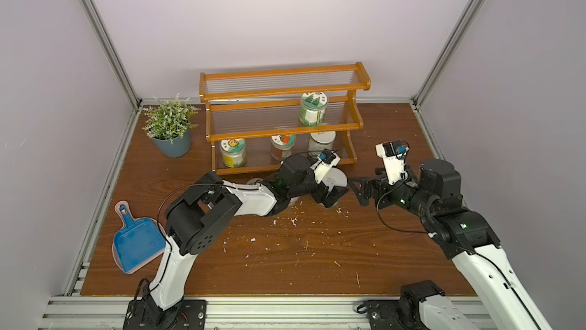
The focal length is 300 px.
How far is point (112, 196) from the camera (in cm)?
99.0
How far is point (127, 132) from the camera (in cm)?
121.1
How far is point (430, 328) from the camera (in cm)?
61.3
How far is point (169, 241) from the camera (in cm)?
55.0
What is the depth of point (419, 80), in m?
1.182
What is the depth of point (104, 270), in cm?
81.6
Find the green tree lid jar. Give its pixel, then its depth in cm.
(312, 109), 90.4 cm
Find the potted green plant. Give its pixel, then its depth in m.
(169, 124), 0.965 m
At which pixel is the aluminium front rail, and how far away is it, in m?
(293, 317), 0.766 m
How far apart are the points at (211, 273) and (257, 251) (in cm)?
13.9
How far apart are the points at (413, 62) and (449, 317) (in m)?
0.834
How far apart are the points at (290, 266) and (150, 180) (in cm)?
53.0
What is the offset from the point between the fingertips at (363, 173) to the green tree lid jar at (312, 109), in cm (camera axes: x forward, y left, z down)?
15.8, 9.9, -16.9
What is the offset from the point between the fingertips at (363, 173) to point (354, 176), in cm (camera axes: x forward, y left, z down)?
-5.2, 3.7, -0.1
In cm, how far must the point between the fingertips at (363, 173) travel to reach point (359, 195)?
8.4
